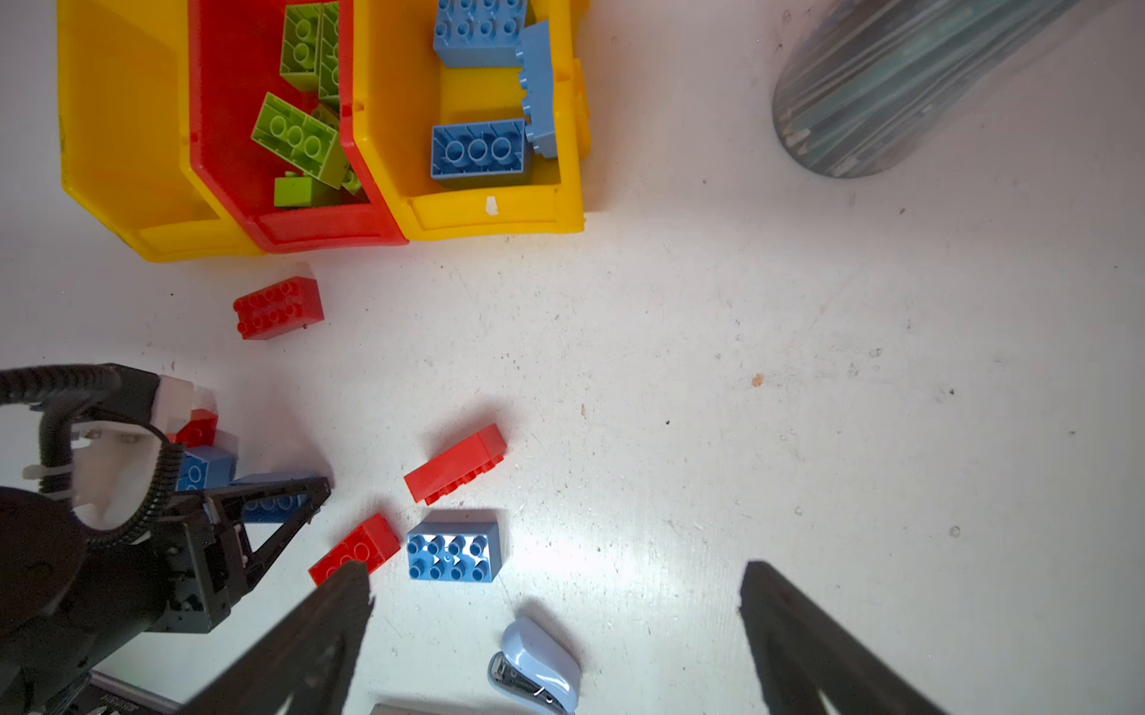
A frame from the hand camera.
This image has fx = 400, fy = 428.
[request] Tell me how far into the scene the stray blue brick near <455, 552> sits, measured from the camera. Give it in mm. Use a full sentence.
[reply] The distance between the lens and the stray blue brick near <455, 552> is 276 millimeters.
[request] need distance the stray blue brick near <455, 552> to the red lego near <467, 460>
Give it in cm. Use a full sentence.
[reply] Between the stray blue brick near <455, 552> and the red lego near <467, 460>, the distance is 6.5 centimeters.
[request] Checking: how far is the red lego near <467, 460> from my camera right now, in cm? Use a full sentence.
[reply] The range from the camera to the red lego near <467, 460> is 26.2 centimeters.
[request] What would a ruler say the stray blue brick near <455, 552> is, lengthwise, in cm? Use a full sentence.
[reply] The object referred to as the stray blue brick near <455, 552> is roughly 6.5 centimeters long.
